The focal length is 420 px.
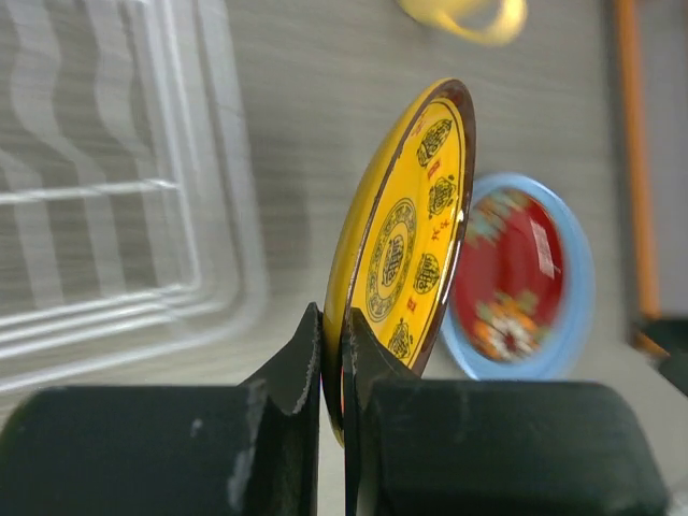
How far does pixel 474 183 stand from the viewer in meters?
0.363

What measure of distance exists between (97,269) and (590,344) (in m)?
0.491

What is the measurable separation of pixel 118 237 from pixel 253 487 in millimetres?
256

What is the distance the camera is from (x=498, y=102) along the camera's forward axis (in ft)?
1.338

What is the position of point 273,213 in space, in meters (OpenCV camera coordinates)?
(-0.051, -0.033, 0.300)

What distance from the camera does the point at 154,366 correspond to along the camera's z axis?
26.2cm

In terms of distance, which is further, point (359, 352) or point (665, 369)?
point (665, 369)

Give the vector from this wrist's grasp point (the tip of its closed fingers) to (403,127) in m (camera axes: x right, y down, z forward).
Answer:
(0.022, -0.062, -0.012)

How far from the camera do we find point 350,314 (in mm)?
126

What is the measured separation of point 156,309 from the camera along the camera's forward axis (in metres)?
0.263

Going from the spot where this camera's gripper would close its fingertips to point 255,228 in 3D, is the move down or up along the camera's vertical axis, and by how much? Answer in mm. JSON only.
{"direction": "up", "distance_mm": 40}

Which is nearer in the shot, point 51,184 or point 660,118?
point 51,184

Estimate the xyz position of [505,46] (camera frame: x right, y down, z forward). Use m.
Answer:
(0.159, -0.212, 0.414)

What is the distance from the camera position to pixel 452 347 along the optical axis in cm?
33.9

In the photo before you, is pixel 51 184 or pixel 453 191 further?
pixel 51 184

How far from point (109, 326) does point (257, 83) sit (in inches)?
7.39

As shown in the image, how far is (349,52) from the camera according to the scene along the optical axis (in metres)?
0.330

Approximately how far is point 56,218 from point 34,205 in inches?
0.48

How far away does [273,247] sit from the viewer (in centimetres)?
30.0

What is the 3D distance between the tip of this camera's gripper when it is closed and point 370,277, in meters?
0.031

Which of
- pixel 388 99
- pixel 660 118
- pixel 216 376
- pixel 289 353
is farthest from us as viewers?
pixel 660 118

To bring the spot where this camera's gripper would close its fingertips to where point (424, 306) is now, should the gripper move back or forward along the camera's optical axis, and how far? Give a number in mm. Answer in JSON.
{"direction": "forward", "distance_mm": 75}

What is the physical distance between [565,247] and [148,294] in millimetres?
380

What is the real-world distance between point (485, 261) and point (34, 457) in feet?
1.239

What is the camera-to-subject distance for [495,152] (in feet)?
1.328

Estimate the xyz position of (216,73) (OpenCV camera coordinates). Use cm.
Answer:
(-8.6, -12.6, 28.2)

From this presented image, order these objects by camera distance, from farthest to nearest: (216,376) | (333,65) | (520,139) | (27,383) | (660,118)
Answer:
(660,118), (520,139), (333,65), (216,376), (27,383)
